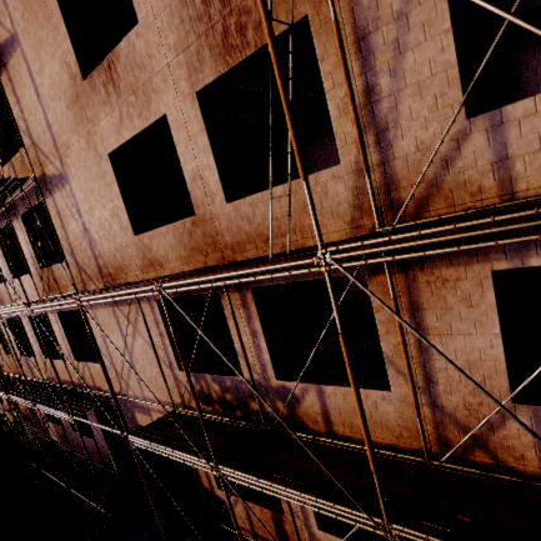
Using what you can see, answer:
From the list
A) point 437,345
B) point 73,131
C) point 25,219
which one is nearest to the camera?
point 437,345

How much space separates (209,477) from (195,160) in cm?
947

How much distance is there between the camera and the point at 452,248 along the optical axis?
3838mm

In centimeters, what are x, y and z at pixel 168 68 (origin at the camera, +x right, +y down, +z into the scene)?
(-203, -406, 869)

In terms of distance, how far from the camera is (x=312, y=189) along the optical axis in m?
6.95

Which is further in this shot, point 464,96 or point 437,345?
point 437,345

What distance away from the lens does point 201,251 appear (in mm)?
9512

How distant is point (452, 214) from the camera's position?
17.1 ft

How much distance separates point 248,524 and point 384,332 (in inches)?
334

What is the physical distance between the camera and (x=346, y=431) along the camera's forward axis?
7.80 m

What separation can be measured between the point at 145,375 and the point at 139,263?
13.3 ft

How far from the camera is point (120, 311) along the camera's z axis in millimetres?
13207

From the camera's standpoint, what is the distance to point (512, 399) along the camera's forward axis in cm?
546

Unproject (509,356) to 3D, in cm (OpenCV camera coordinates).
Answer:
(350, 127, 550)

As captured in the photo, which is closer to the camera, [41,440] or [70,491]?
[70,491]

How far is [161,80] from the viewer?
8918 millimetres

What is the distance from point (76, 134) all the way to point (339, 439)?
10695 mm

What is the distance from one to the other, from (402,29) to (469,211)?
2544 millimetres

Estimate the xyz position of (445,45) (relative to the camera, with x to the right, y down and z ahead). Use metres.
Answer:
(2.20, -2.78, 5.06)

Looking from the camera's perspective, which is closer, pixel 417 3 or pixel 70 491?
pixel 417 3

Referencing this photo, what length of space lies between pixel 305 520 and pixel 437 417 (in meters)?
5.31

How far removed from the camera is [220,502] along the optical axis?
12.2 meters

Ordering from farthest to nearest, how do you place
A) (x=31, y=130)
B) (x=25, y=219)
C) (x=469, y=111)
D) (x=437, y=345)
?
(x=25, y=219), (x=31, y=130), (x=437, y=345), (x=469, y=111)
